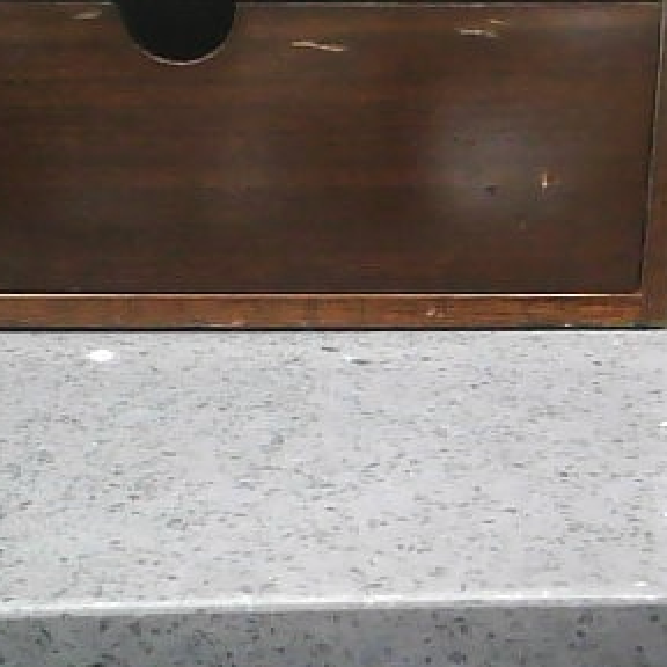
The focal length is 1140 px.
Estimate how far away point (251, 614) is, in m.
0.257
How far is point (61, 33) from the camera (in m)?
0.382
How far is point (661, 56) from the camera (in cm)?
38.4
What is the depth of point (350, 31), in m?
0.382
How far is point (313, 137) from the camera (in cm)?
39.5
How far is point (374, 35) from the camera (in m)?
0.382
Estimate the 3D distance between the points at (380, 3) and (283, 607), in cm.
21.7
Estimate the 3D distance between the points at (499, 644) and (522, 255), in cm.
18.7
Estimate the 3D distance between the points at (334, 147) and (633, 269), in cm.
11.5
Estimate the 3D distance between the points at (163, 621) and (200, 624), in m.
0.008
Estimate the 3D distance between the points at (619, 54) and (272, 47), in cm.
11.7
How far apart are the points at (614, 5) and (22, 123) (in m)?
0.205
